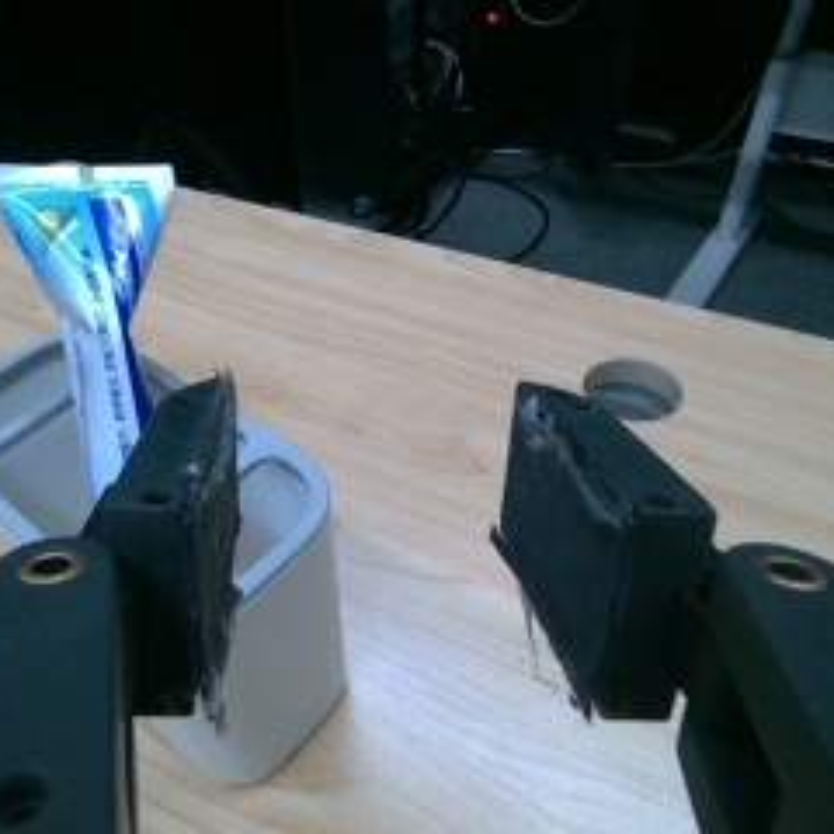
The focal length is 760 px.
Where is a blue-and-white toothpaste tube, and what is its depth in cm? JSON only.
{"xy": [85, 213], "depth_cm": 23.5}
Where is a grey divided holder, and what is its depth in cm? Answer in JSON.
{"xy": [1, 425], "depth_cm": 27.9}
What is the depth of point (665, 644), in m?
0.08
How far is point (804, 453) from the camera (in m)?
0.36
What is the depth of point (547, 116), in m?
1.70
